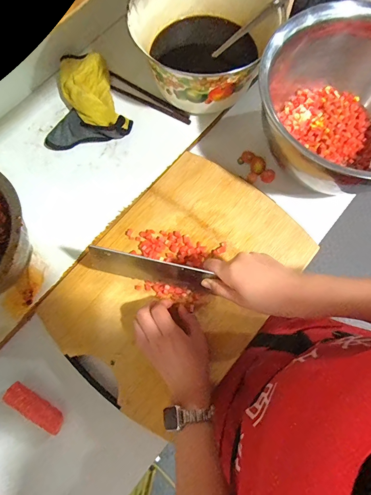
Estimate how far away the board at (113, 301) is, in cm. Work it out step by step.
Edges: (292, 218), (121, 412)
Physical size: about 39.9 cm
Apparent size = sqrt((292 - 121)^2 + (412 - 218)^2) = 259 px
Focal length: about 310 px
Distance from the camera = focal length * physical size / apparent size = 310 * 39.9 / 259 = 47.8 cm
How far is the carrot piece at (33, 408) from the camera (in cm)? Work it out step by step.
Edges: (6, 390), (61, 427)
Physical size: about 9.3 cm
Apparent size = sqrt((61 - 6)^2 + (427 - 390)^2) = 66 px
Distance from the camera = focal length * physical size / apparent size = 310 * 9.3 / 66 = 43.7 cm
